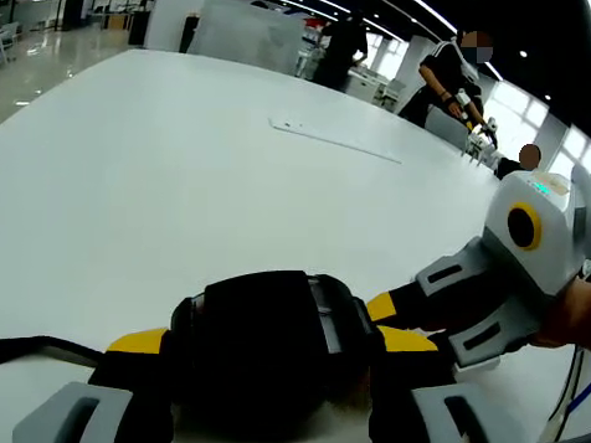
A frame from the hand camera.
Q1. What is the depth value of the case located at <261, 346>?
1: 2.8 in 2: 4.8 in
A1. 1

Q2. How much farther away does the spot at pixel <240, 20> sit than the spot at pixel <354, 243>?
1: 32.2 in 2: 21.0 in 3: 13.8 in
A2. 2

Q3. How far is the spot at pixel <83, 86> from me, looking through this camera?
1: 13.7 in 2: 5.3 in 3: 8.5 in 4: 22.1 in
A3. 1

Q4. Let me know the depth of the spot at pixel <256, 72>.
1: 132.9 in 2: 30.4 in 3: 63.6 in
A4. 2

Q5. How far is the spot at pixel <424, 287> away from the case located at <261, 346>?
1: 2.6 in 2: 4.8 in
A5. 2

